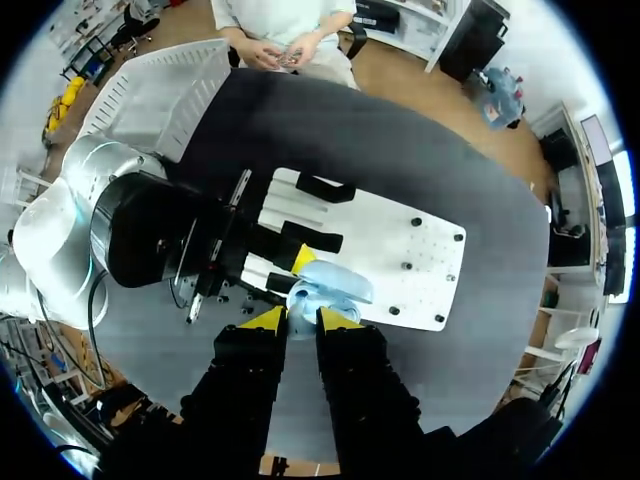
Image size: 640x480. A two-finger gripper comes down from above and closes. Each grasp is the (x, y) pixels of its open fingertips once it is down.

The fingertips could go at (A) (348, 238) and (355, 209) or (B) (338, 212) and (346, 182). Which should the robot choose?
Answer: B

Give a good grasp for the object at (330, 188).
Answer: [[319, 208], [328, 177]]

